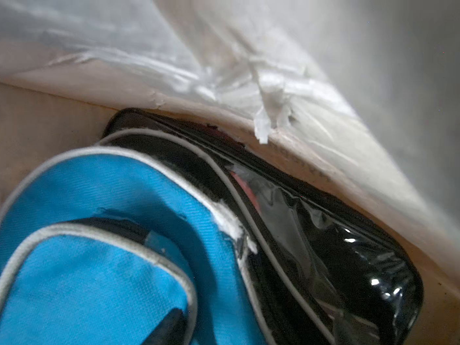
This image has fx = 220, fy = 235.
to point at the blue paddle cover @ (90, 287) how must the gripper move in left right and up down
7.5 cm left, 0.9 cm up
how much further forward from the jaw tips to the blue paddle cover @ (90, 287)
about 0.7 cm
